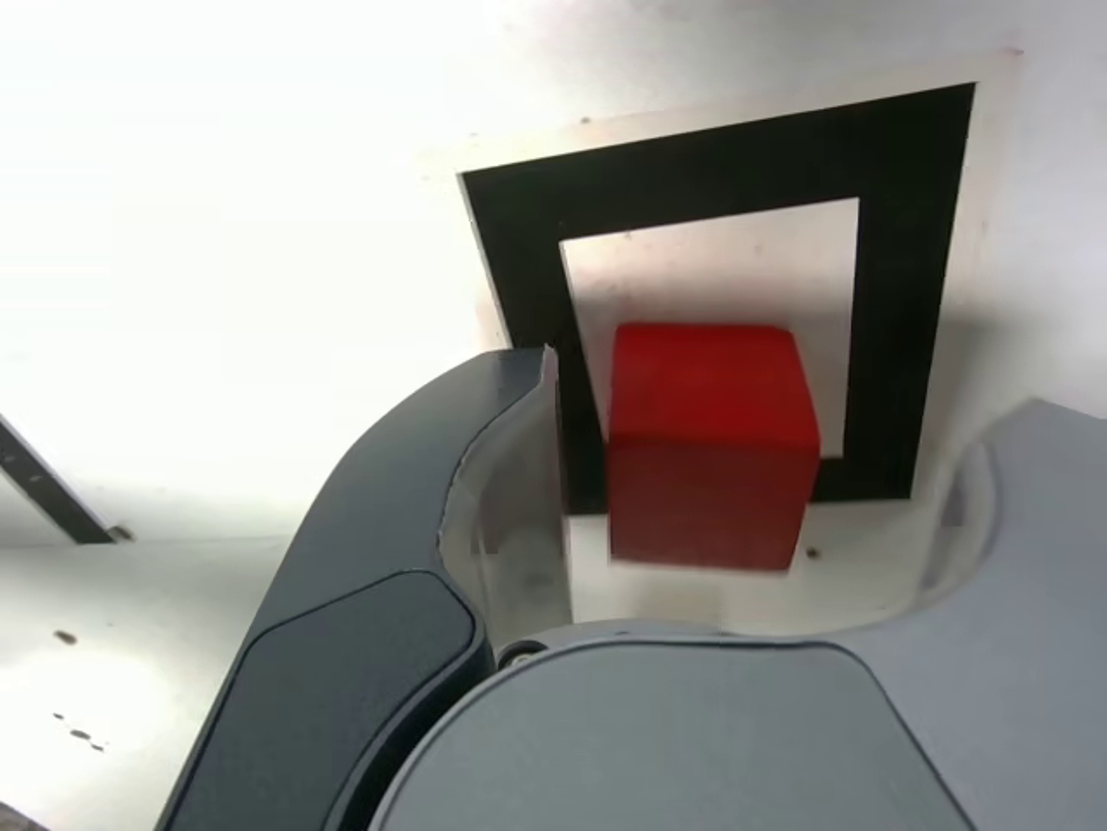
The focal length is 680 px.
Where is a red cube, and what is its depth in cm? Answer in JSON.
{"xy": [713, 437], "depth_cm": 12.7}
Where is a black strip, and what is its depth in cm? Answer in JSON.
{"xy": [889, 154], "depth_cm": 12.8}
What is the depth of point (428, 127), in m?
0.136
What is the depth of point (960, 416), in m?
0.163
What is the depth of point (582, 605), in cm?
23.3
